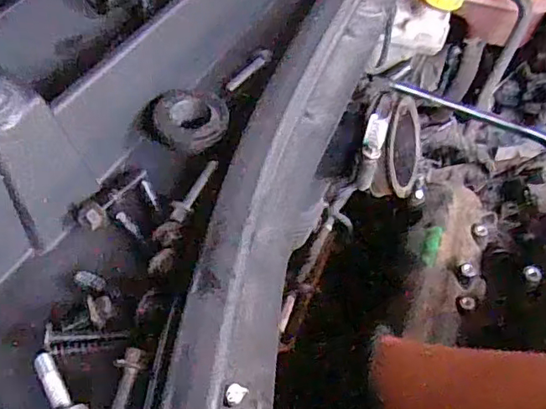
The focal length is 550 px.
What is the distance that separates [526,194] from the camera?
0.585 metres

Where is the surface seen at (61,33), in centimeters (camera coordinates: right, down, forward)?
(-9.7, -7.9, 25.1)

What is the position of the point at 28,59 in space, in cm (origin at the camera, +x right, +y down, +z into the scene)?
(-10.8, -6.4, 24.2)

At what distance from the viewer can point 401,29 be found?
2.206ft

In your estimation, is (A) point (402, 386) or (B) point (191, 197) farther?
(A) point (402, 386)

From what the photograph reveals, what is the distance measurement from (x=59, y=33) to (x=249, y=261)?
0.139 metres

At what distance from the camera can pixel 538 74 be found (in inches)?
28.13

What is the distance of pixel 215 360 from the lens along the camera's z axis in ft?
0.562

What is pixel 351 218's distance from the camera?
55.6 centimetres

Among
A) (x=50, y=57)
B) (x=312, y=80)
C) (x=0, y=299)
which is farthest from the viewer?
(x=312, y=80)

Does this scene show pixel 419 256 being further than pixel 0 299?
Yes

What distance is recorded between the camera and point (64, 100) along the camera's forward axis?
20.8cm

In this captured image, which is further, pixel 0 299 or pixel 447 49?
pixel 447 49

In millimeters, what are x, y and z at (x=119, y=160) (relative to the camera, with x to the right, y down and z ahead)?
(-67, -19, 241)

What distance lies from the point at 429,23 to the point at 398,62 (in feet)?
0.183

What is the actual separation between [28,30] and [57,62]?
19mm

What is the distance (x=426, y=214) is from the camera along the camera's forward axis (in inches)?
21.01

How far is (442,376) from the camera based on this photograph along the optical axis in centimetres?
30.0

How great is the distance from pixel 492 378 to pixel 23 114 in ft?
0.836

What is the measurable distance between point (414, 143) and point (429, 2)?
27.4 centimetres

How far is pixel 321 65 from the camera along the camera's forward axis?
0.359m

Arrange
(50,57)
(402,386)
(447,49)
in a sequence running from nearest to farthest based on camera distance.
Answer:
(50,57) < (402,386) < (447,49)

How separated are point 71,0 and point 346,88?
185 mm
